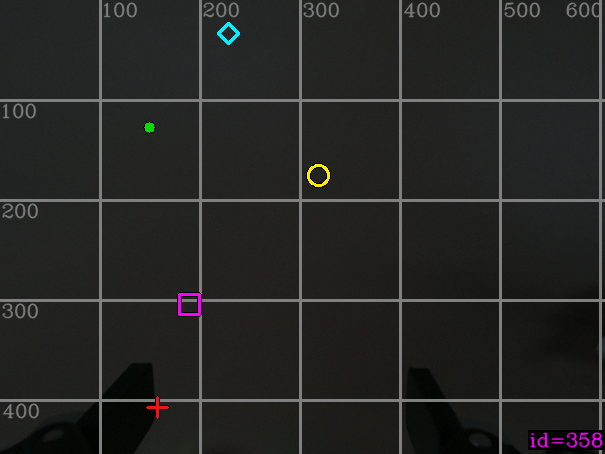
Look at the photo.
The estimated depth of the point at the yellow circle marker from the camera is twenty-three inches.
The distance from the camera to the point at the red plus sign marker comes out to twenty-eight inches.
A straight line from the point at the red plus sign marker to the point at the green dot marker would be eighteen inches long.
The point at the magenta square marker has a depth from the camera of twenty-six inches.
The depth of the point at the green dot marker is twenty-four inches.
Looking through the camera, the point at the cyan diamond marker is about twenty-two inches away.
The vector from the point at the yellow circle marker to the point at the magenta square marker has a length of eleven inches.
